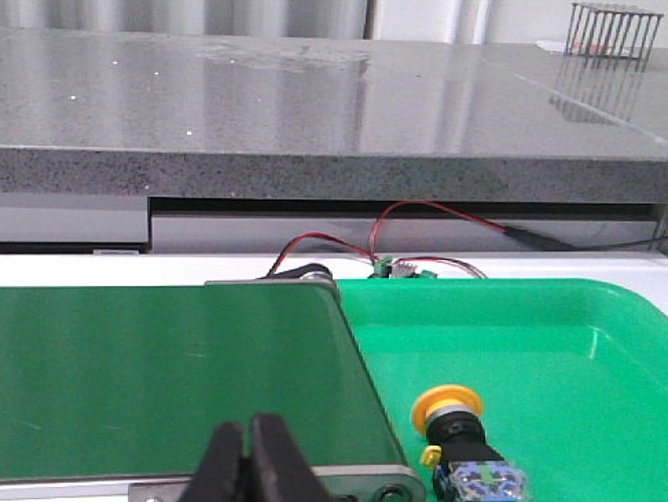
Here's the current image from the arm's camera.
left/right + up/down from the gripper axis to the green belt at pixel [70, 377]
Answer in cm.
left 8.3 centimeters and down 7.7 centimeters
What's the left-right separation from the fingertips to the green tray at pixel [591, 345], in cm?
right 23.5 centimeters
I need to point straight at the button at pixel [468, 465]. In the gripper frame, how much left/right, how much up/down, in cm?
right 10.2 centimeters and down 12.2 centimeters
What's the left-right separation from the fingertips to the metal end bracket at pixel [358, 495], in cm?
right 4.1 centimeters
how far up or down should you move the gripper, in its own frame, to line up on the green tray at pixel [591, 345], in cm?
down 13.3 centimeters
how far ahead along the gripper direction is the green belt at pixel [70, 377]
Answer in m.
about 0.178 meters
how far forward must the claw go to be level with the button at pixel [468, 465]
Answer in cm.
about 17.5 centimeters
